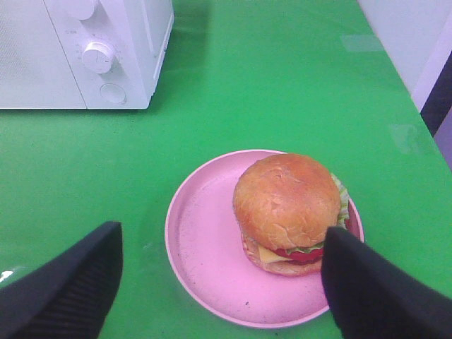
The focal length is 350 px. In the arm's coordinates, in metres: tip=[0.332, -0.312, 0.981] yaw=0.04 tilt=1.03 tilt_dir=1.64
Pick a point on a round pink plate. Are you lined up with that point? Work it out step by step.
Round pink plate: at (205, 248)
Spot straight below the gripper: below the picture
Error right in the picture ≈ -0.025 m
Error up in the picture ≈ 0.108 m
Picture right, in the arm's axes = (cos(yaw), sin(yaw)) = (cos(0.04), sin(0.04)) = (0.999, 0.040)
Picture up, in the arm's axes = (-sin(yaw), cos(yaw)) = (-0.040, 0.999)
Move = error right · picture right + error up · picture up = -0.025 · (0.999, 0.040) + 0.108 · (-0.040, 0.999) = (-0.029, 0.107) m
New position = tip + move = (0.332, -0.312) + (-0.029, 0.107) = (0.303, -0.205) m
Distance to move = √((-0.029)² + 0.107²) = 0.111 m
Lined up (within 0.02 m)? 0.111 ≥ 0.02, so no
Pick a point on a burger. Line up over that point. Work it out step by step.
Burger: at (286, 204)
Spot straight below the gripper: below the picture
Error right in the picture ≈ 0.051 m
Error up in the picture ≈ 0.107 m
Picture right, in the arm's axes = (cos(yaw), sin(yaw)) = (cos(0.04), sin(0.04)) = (0.999, 0.040)
Picture up, in the arm's axes = (-sin(yaw), cos(yaw)) = (-0.040, 0.999)
Move = error right · picture right + error up · picture up = 0.051 · (0.999, 0.040) + 0.107 · (-0.040, 0.999) = (0.047, 0.109) m
New position = tip + move = (0.332, -0.312) + (0.047, 0.109) = (0.379, -0.203) m
Distance to move = √(0.047² + 0.109²) = 0.119 m
Lined up before moving (within 0.02 m)? 0.119 ≥ 0.02, so no
